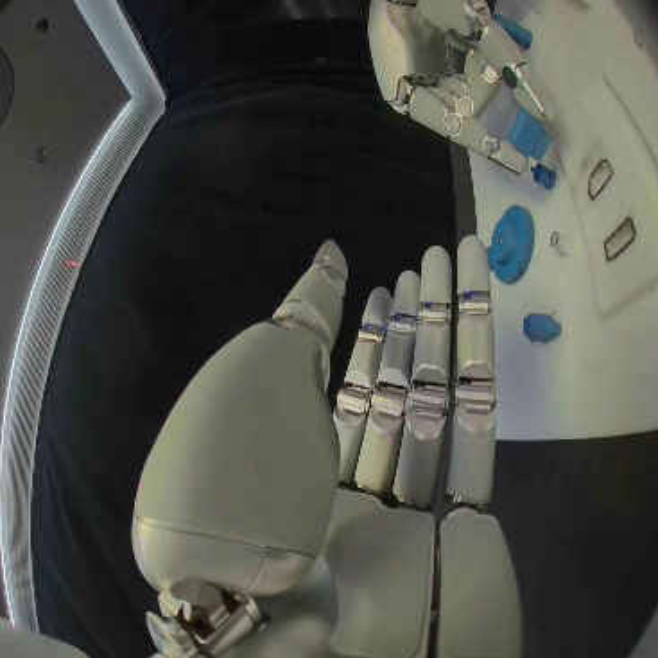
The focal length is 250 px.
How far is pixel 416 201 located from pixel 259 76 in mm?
943

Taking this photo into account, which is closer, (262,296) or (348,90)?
(262,296)

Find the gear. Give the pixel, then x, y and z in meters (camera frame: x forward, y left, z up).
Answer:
(511,242), at (0.190, -0.173, 0.066)

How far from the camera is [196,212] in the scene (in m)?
0.74

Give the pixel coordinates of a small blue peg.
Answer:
(540, 329)

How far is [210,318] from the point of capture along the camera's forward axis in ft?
2.09

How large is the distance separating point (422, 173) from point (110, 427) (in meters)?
1.23

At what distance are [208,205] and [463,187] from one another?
0.76m

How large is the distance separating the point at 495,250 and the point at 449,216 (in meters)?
0.51

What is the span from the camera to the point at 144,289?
0.69 m

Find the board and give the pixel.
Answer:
(623, 343)

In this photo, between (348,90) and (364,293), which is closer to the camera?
(364,293)

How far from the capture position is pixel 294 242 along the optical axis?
663mm

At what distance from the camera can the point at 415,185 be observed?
26.63 inches

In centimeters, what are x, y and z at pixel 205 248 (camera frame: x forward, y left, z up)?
(69.8, 39.1, 21.2)

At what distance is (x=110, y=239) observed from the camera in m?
0.79

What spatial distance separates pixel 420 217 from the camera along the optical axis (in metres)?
0.65

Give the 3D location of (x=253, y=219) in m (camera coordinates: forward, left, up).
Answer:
(0.699, 0.227, 0.273)

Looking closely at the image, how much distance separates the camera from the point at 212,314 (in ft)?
2.10
